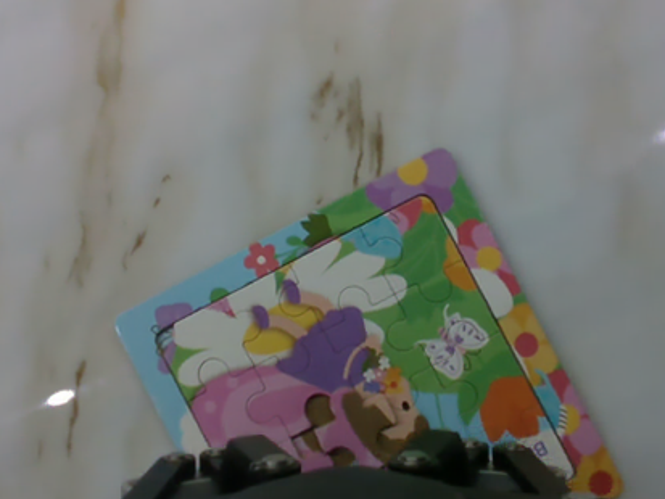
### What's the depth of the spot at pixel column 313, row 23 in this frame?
28.3 cm

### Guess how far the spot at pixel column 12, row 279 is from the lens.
29.8 cm

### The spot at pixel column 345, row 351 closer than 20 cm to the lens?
nope

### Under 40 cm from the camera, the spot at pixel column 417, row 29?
yep

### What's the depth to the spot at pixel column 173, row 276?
29.2 cm

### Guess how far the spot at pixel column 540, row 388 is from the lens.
27.4 cm

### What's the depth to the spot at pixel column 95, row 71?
29.3 cm

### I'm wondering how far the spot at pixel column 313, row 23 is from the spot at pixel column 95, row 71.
8.9 cm

